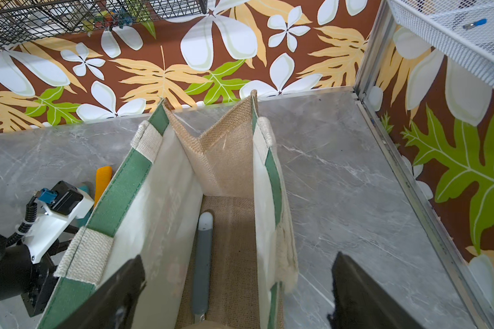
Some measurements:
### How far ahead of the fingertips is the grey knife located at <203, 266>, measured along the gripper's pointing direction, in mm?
181

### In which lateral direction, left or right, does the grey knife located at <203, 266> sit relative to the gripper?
left

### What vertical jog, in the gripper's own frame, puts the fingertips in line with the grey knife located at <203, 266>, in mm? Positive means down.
243

